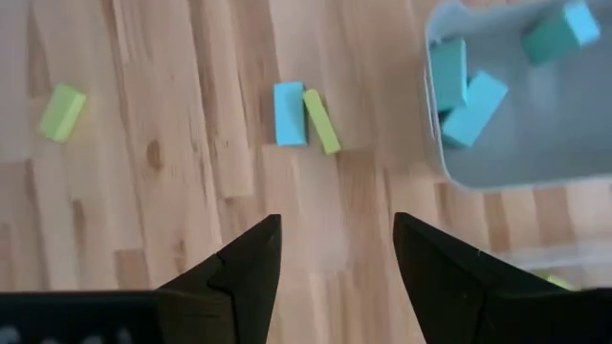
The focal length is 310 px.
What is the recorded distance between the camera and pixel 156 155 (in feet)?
1.107

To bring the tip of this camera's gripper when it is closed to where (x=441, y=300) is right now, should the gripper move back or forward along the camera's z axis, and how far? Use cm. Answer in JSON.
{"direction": "back", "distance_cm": 3.5}

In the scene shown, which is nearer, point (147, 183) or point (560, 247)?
point (560, 247)

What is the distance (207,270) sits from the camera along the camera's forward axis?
0.216 ft

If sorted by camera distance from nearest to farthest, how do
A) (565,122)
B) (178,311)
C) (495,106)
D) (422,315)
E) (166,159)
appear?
(178,311) → (422,315) → (495,106) → (565,122) → (166,159)

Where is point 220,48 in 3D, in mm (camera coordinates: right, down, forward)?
(-97, -132, 326)

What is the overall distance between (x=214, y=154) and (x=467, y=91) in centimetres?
25.0

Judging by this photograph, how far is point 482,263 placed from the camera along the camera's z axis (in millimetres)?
68

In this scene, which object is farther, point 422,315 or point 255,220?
point 255,220

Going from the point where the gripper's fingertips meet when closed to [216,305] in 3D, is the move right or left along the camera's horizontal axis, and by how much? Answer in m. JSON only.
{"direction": "left", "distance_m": 0.027}

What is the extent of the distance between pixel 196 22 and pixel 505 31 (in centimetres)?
30.4

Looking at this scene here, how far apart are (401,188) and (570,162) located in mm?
151

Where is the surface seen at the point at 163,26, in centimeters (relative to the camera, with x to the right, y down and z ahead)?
(-16.2, -16.0, 33.4)

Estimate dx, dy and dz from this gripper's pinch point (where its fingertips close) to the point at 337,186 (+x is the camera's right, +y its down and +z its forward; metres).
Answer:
(0.015, -0.005, 0.204)

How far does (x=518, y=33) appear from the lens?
11.05 inches

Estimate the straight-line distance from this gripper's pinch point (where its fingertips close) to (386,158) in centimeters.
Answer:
21.0

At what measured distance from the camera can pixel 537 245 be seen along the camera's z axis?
0.288 m

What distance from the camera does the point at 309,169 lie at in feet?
1.039

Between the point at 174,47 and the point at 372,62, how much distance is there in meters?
0.212

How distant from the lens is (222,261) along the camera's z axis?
0.070 meters

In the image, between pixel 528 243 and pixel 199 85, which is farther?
pixel 199 85

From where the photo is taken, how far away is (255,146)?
12.73 inches

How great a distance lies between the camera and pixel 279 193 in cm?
32.1

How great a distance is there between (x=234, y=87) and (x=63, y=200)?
0.240 m

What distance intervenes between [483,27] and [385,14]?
0.294 ft

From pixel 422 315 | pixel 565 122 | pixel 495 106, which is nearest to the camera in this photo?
pixel 422 315

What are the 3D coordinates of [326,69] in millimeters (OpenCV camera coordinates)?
(15, -105, 312)
